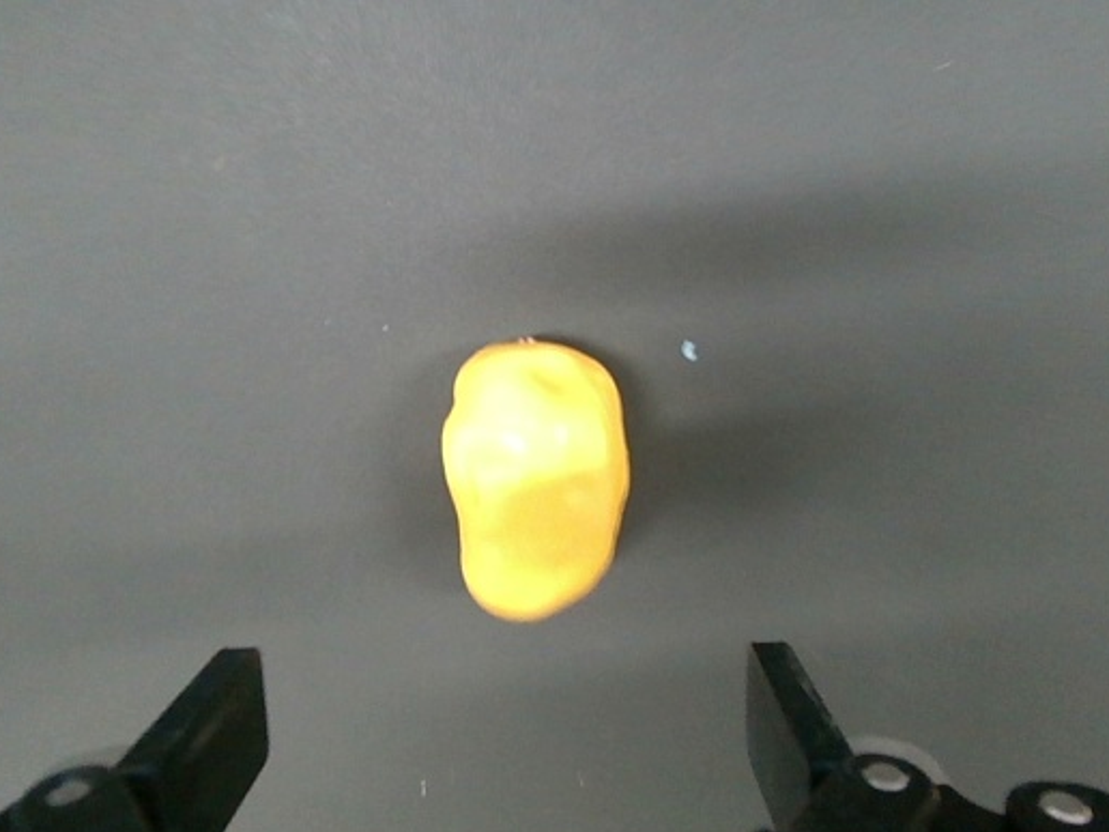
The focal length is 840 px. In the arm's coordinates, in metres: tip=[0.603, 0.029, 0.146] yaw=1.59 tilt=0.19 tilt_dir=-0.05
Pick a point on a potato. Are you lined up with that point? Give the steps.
Potato: pixel (536, 480)
Where the gripper would land: (530, 509)
Gap right in the picture ≈ 0.002 m
Gap up in the picture ≈ 0.009 m
Picture right, in the arm's axes = (cos(yaw), sin(yaw)) = (cos(1.59), sin(1.59)) = (-0.019, 1.000)
Picture up, in the arm's axes = (-sin(yaw), cos(yaw)) = (-1.000, -0.019)
Move = gap right · picture right + gap up · picture up = 0.002 · (-0.019, 1.000) + 0.009 · (-1.000, -0.019) = (-0.009, 0.002) m
Goal = tip + move = (0.603, 0.029) + (-0.009, 0.002) = (0.594, 0.031) m
Distance to move = √((-0.009)² + 0.002²) = 0.009 m
Lined up (within 0.02 m)? 0.009 < 0.02, so yes
